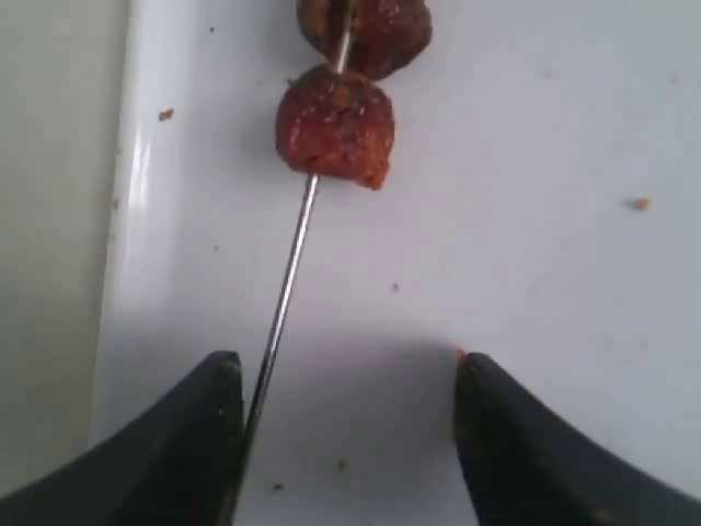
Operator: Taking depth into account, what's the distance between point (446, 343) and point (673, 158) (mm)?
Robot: Approx. 62mm.
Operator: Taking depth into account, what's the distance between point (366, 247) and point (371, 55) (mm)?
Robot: Approx. 47mm.
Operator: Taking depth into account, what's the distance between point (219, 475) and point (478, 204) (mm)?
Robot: Approx. 80mm.
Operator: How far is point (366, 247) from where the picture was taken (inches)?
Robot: Approx. 5.5in.
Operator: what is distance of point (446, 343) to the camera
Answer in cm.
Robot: Approx. 12.8cm.
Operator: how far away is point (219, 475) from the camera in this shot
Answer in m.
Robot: Approx. 0.102m.
